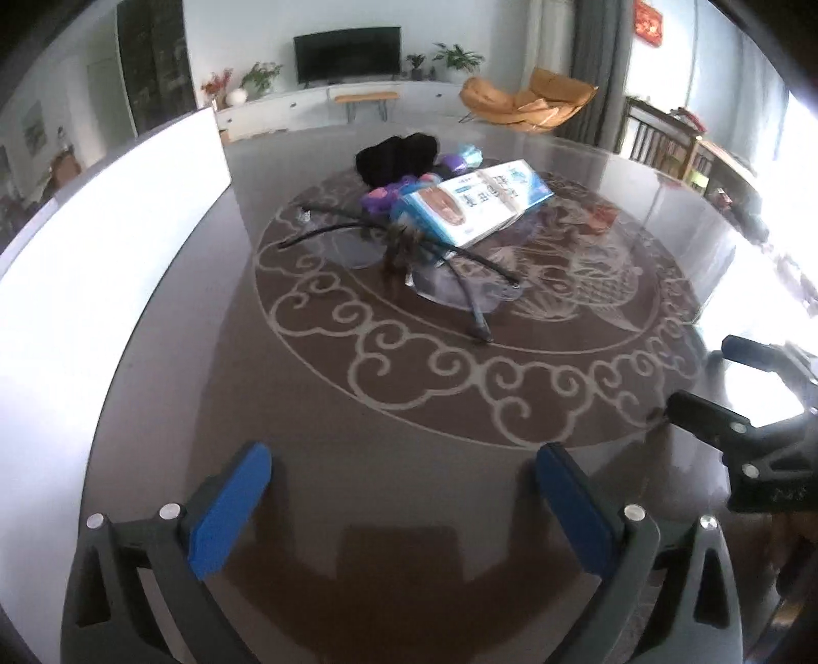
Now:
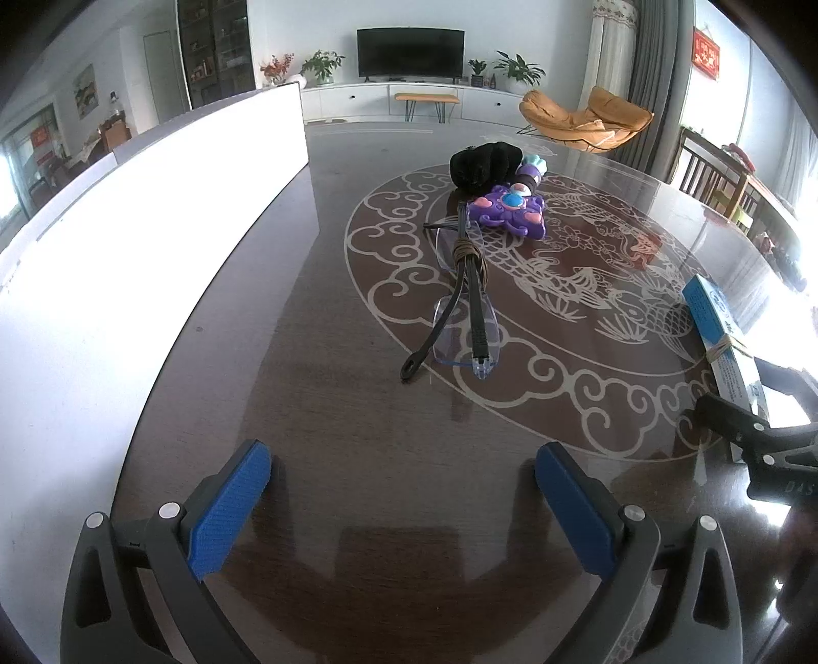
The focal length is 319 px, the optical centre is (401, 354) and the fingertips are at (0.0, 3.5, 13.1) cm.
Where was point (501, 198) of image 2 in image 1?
[398, 190]
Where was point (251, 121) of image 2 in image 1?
[172, 151]
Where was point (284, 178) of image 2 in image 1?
[207, 203]
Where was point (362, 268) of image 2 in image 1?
[269, 285]
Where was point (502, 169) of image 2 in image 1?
[410, 162]
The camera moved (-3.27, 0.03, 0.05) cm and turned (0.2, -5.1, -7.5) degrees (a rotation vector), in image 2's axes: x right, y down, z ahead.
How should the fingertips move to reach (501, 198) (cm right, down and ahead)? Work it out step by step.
Match in image 1: (398, 190)
Lens distortion: too large to triangulate
Depth ≈ 19.3 cm
Right of the camera ≈ 6.9 cm
Down from the camera ≈ -10.8 cm
From the fingertips = (right, down, depth) − fingertips = (6.9, -10.8, 19.3) − (0.0, 3.5, 13.1) = (6.9, -14.3, 6.2) cm
Between the fingers? no
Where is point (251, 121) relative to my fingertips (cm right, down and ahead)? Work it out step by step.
Match in image 1: (172, 151)
Lens distortion: too large to triangulate
Depth ≈ 17.3 cm
Right of the camera ≈ -11.3 cm
Down from the camera ≈ -17.7 cm
From the fingertips = (right, down, depth) − fingertips = (-11.3, -17.7, 17.3) − (0.0, 3.5, 13.1) = (-11.3, -21.2, 4.2) cm
Between the fingers? no
